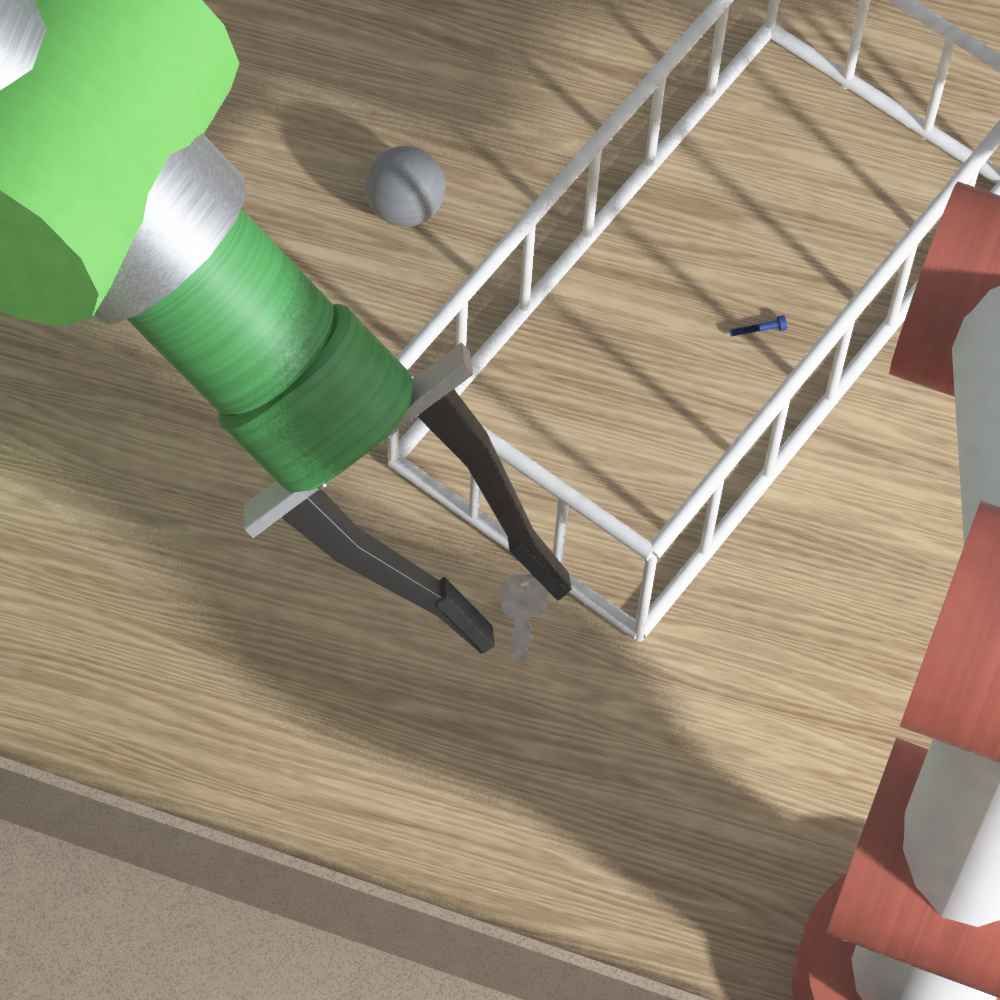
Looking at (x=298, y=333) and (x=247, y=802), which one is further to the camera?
(x=247, y=802)

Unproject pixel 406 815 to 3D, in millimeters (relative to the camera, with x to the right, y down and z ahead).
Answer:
(-43, 145, 1591)

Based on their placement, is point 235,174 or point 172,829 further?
point 172,829

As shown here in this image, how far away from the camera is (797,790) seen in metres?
1.60

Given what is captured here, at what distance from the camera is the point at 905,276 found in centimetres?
165.3

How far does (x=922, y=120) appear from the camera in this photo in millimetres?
1750

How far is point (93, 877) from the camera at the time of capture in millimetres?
1571

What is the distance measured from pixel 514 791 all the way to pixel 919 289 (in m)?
0.33

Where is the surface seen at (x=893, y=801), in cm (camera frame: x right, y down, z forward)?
(15.7, 12.0, 138.7)

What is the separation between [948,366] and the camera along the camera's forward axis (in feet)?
4.69

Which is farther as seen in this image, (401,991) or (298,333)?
(401,991)

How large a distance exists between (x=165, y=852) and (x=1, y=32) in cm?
42.2

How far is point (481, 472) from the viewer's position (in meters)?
1.42

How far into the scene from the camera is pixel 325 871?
149.9cm

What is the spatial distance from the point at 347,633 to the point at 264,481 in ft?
0.29

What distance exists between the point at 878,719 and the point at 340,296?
337mm

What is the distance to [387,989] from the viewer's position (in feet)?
5.09
